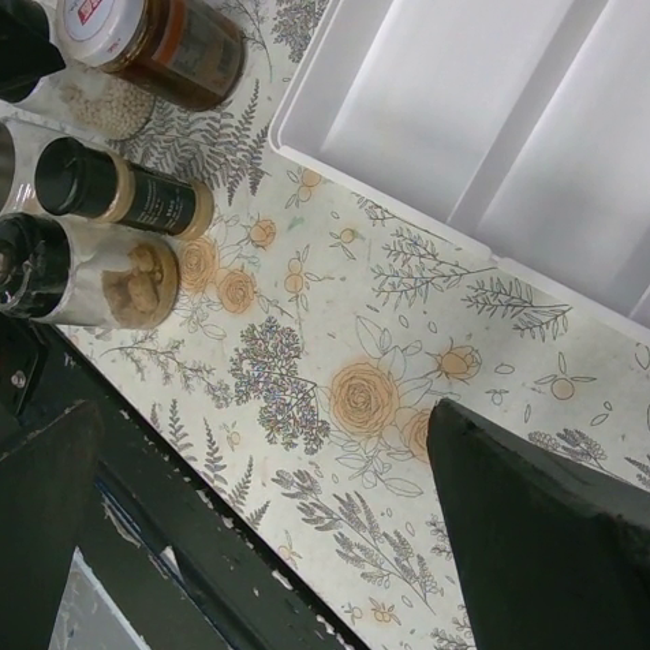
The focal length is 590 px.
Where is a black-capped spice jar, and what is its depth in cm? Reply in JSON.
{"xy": [96, 187], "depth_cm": 30.8}
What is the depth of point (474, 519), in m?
0.115
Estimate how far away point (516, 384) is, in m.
0.268
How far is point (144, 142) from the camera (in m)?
0.421
